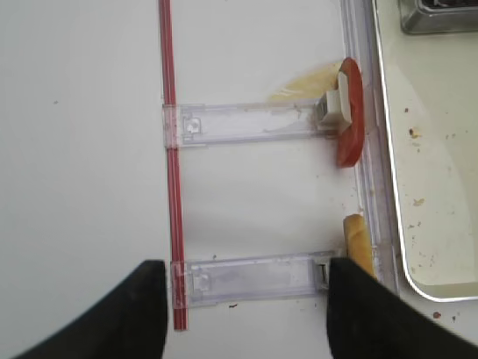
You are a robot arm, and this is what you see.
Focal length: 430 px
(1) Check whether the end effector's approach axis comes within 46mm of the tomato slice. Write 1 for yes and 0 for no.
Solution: 0
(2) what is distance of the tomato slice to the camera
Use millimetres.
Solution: 333mm
